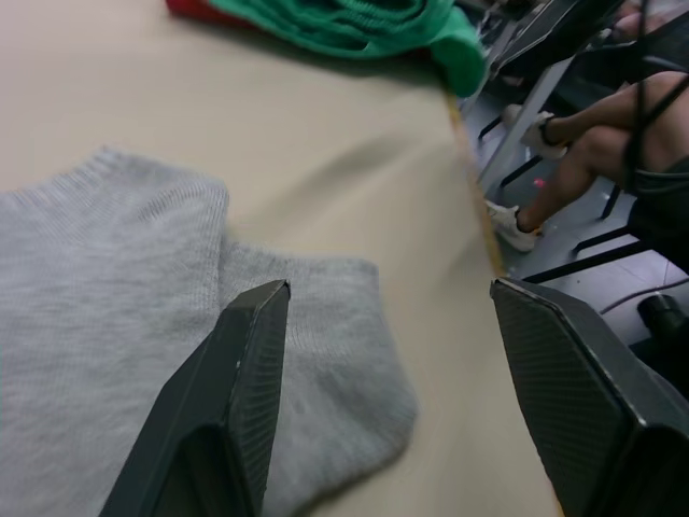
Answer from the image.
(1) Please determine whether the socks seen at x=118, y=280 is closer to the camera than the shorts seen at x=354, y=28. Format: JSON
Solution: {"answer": true}
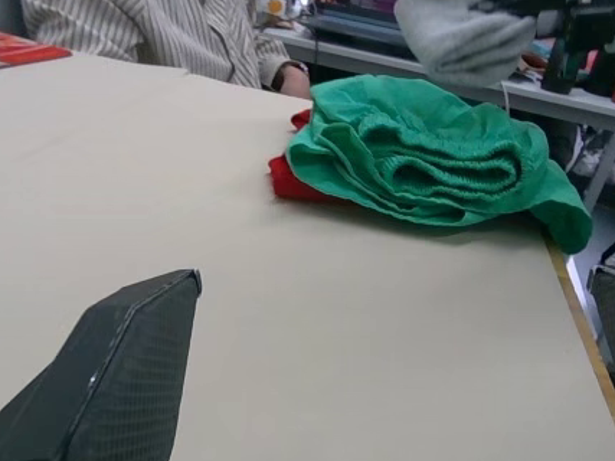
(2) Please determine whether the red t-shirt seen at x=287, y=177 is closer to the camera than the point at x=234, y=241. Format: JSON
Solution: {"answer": false}
